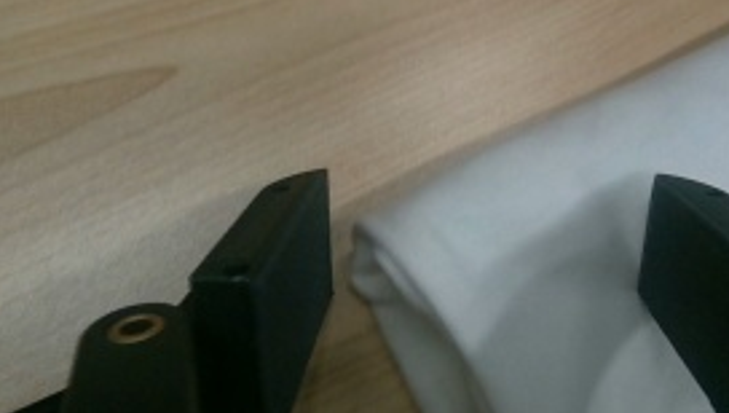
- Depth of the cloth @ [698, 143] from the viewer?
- Approx. 11.7cm
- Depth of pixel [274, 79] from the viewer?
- Approx. 12.3cm
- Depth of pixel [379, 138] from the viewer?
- Approx. 12.1cm
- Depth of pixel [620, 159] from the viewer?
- Approx. 10.8cm
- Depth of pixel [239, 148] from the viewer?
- Approx. 11.6cm
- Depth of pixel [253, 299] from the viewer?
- Approx. 6.6cm
